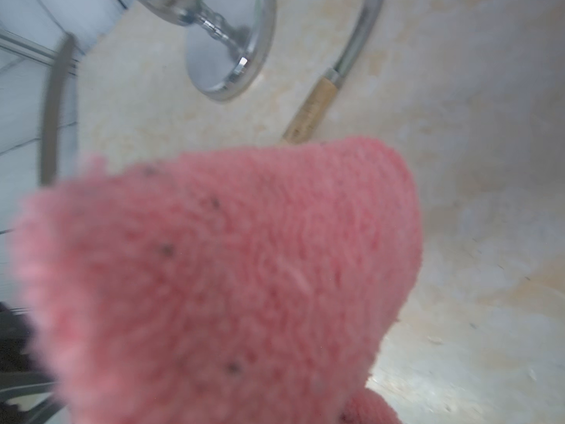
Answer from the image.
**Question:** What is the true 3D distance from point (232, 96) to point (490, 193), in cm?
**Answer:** 28.7

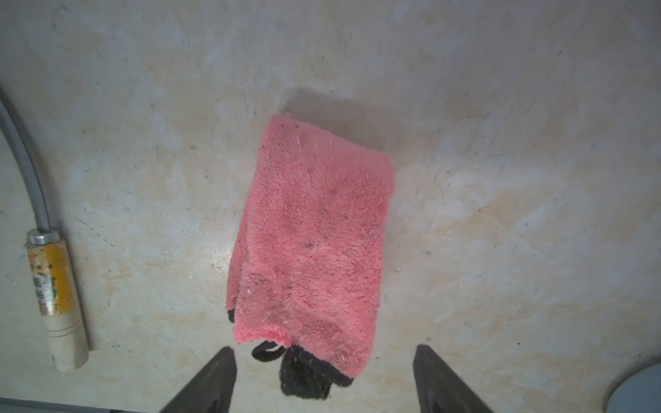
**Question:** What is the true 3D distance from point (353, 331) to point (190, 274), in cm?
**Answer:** 15.7

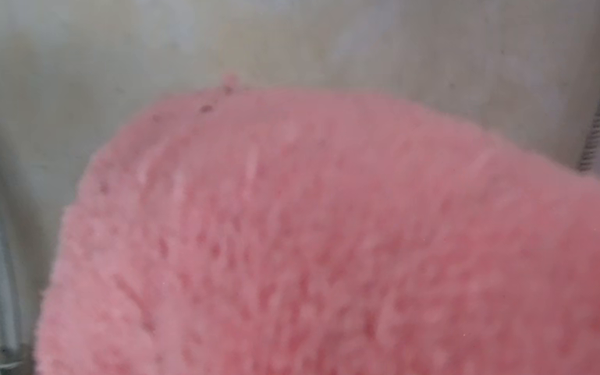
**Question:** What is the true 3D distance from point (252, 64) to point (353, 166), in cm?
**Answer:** 10.1

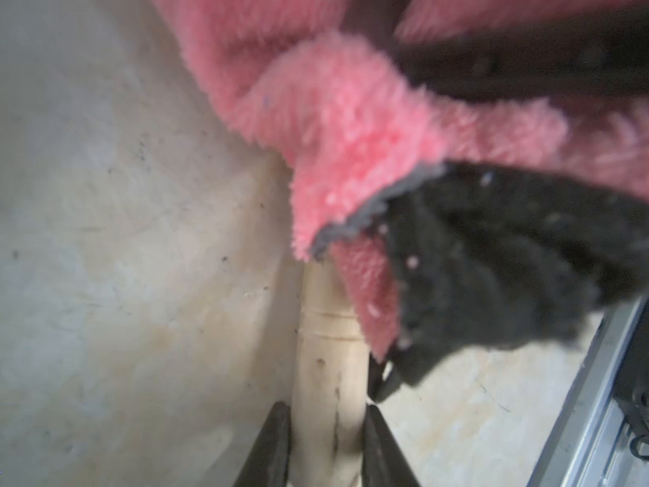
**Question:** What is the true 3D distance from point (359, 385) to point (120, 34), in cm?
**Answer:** 11.3

